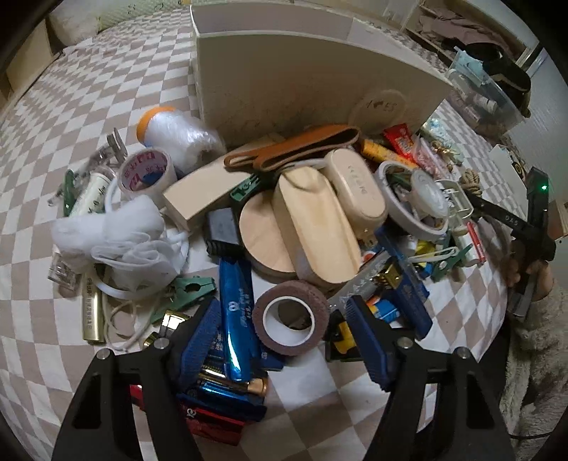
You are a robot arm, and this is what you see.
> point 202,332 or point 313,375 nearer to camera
Point 202,332
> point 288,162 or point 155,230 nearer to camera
Point 155,230
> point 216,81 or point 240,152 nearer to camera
Point 216,81
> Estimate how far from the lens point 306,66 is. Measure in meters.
0.127 meters
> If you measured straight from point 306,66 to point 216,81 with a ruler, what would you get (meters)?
0.070 meters
